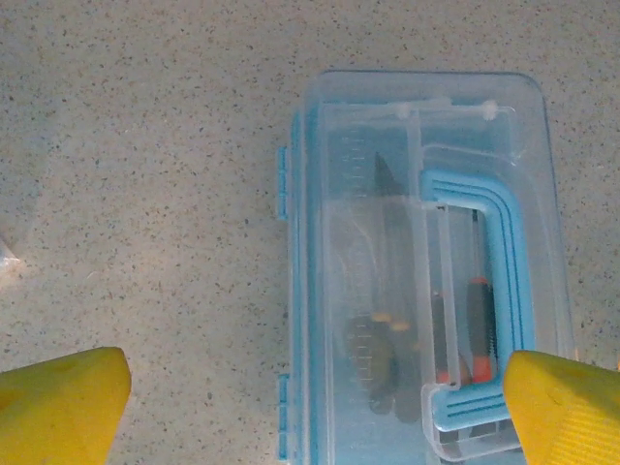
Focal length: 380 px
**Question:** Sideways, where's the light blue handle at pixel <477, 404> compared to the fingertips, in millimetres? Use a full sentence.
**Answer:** The left/right displacement of the light blue handle at pixel <477, 404> relative to the tool tip is 83 millimetres to the right.

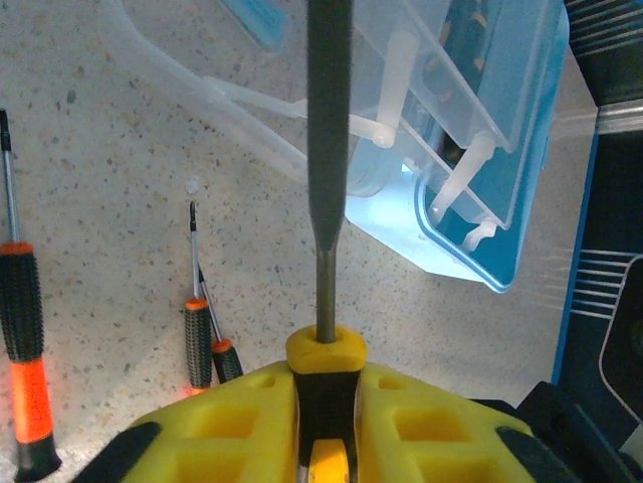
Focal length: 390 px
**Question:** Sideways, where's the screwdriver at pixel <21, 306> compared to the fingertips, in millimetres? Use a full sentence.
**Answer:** The left/right displacement of the screwdriver at pixel <21, 306> relative to the tool tip is 117 millimetres to the left.

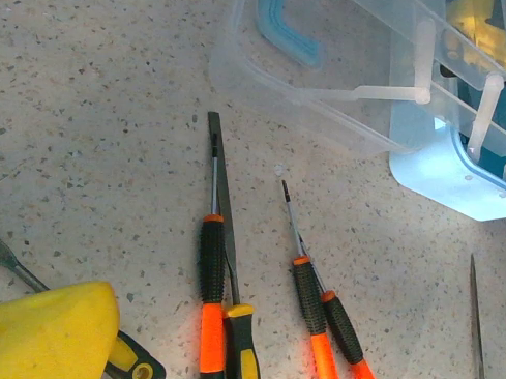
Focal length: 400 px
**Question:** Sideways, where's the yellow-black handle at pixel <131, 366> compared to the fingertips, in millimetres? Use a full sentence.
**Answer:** The left/right displacement of the yellow-black handle at pixel <131, 366> relative to the tool tip is 79 millimetres to the left.

